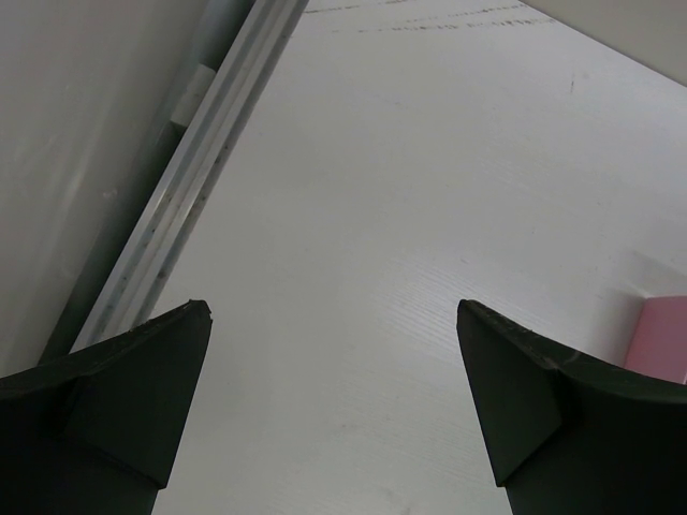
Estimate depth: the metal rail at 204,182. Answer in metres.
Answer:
Approx. 0.394 metres.
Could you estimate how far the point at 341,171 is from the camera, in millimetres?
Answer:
Approx. 408 millimetres.
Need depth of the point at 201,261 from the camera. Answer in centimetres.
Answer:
Approx. 38.0 centimetres.
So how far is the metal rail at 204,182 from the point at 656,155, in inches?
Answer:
Approx. 19.0 inches.
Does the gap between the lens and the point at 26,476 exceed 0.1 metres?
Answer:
Nope.
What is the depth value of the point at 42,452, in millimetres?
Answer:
Approx. 70 millimetres.
